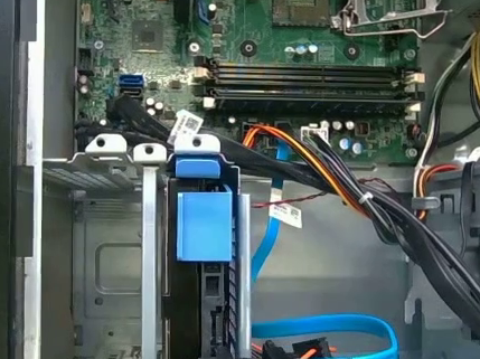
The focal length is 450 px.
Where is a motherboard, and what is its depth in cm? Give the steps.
Location: (216, 26)
Opposite edges: (78, 49), (416, 49)
Span in the image = 416 − 78 = 338 px
Physical span ≈ 24.0 cm
Distance from the camera = focal length × physical span / span in the image = 450 × 24.0 / 338 = 32.0 cm
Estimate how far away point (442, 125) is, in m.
0.329
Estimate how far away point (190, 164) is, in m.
0.164
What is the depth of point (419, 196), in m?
0.299
